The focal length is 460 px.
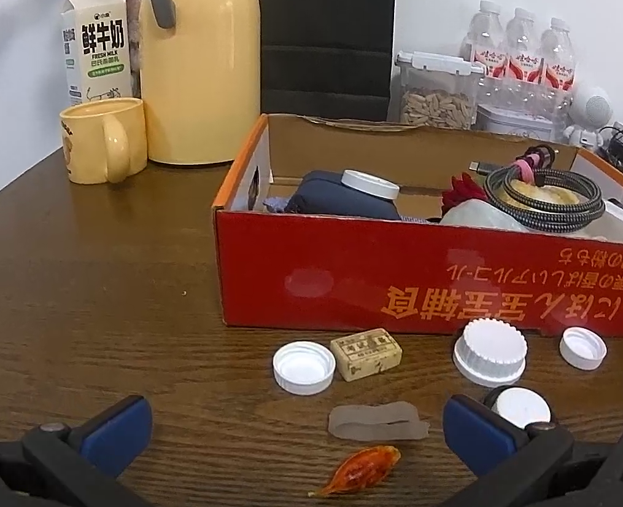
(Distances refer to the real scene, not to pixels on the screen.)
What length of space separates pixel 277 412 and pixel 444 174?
31.7 cm

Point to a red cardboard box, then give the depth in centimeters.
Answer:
[455,280], 23.1 centimeters

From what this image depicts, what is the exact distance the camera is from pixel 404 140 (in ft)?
1.388

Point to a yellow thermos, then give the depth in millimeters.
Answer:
(198, 40), 431 millimeters

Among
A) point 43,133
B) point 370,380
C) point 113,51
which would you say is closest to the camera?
point 370,380

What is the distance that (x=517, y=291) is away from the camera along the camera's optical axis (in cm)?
23.4

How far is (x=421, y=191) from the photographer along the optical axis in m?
0.447

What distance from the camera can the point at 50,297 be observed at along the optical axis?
27.1cm

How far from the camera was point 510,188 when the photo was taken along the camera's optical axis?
0.291 metres

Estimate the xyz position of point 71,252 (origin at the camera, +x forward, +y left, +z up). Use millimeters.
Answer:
(324, 187, 3)

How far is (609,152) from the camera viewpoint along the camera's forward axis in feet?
2.227

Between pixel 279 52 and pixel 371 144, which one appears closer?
pixel 371 144

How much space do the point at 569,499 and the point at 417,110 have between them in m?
0.586

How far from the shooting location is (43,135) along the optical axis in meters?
0.725

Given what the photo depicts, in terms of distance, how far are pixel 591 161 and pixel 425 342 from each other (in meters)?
0.296

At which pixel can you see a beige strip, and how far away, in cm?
(377, 421), 19.1 cm

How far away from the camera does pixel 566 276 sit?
22.9 cm

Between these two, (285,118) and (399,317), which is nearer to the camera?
(399,317)

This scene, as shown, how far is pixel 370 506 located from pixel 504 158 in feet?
1.219

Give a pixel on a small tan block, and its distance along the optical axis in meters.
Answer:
[366, 353], 0.222 meters

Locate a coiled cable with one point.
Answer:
(544, 192)

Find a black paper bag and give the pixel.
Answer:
(326, 3)

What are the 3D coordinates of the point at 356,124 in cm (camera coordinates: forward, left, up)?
(41.8, -4.3, 12.1)
